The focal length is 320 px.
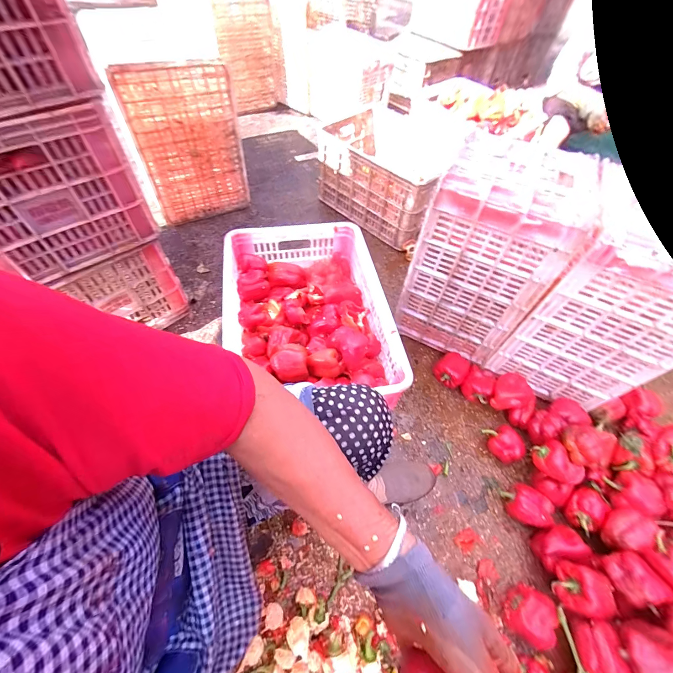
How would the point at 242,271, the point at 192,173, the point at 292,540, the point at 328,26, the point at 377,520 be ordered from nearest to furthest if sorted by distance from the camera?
the point at 377,520, the point at 292,540, the point at 242,271, the point at 192,173, the point at 328,26

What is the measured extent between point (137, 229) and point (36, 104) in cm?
27.3

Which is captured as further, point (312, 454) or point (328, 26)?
point (328, 26)

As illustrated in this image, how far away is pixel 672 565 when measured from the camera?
0.579 metres

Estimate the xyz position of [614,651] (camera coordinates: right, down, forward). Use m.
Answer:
(0.471, 0.533, 0.537)

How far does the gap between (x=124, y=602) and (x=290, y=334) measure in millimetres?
538

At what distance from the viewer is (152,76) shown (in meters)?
0.943

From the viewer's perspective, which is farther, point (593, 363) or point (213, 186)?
point (213, 186)

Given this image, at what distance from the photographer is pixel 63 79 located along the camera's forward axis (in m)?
0.539

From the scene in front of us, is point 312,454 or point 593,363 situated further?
point 593,363

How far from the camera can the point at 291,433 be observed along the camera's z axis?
0.271m

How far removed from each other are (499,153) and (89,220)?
92.7cm

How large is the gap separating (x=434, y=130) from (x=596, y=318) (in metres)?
1.217

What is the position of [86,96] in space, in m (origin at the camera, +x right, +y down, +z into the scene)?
(-0.440, -0.424, 0.560)

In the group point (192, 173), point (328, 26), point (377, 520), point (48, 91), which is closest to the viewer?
point (377, 520)

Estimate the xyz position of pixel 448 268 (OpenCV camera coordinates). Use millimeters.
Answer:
(268, -163, 760)

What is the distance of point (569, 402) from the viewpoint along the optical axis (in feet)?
2.805

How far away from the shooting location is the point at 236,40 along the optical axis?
166.9cm

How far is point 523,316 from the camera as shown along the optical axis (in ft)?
2.446

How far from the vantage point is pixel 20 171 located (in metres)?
0.563

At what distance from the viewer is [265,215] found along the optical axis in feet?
4.472

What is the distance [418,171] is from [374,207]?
34.6 centimetres

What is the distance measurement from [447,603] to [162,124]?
1.360 m
